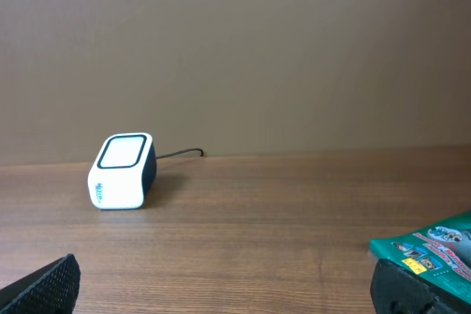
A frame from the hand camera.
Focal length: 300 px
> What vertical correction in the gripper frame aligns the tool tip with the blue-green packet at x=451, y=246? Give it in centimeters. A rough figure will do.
down 15cm
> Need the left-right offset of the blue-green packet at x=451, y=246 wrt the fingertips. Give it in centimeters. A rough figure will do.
right 25cm
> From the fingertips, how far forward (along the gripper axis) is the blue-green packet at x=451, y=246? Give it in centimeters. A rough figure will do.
about 19cm
